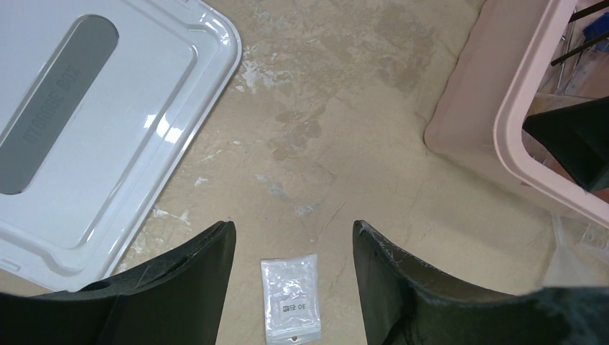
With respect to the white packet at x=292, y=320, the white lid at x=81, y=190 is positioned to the left in the frame.
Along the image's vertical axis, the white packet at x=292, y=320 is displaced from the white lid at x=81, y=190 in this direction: down.
